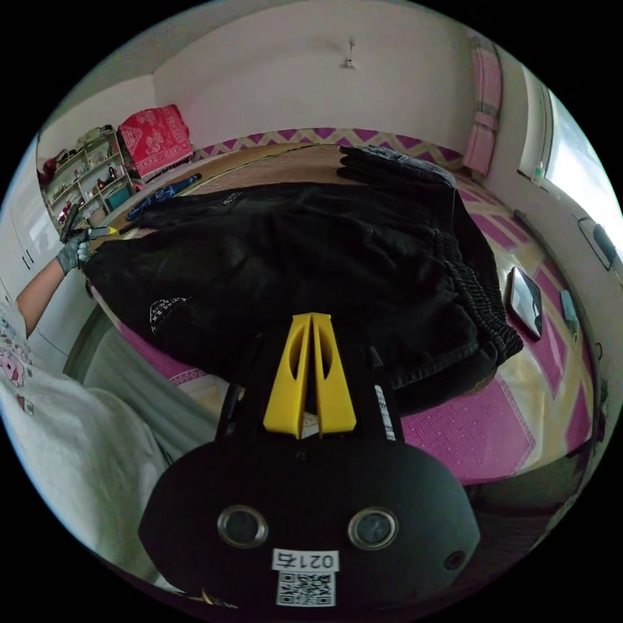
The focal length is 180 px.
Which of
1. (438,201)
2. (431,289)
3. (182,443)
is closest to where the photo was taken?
(182,443)

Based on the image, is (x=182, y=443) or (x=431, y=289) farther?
(x=431, y=289)

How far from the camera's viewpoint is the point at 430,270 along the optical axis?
0.263 metres

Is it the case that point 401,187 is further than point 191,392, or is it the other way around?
point 401,187

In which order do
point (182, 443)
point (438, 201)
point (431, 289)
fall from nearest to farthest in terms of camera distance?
point (182, 443)
point (431, 289)
point (438, 201)

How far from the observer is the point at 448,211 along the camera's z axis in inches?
14.41

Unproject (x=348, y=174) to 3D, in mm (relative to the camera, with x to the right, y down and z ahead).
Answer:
(135, -565, 601)

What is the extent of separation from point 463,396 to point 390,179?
0.646 metres

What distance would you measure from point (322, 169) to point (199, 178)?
770 mm

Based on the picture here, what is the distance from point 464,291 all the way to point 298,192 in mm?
484

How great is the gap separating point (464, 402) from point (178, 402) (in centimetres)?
38.0

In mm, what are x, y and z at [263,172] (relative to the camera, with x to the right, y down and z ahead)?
(-250, -715, 739)

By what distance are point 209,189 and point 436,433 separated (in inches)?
42.35

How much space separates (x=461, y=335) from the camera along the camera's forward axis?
0.195 meters

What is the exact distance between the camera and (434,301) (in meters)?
0.228

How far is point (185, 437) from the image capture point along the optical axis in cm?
16.6

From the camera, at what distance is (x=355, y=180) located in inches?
23.31

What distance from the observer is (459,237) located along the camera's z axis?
32.7cm

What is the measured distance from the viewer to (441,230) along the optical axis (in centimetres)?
34.3

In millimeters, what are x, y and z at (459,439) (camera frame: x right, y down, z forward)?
(179, 151, 156)

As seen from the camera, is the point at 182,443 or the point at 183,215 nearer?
the point at 182,443

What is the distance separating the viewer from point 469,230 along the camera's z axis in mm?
318

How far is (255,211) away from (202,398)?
0.428 meters
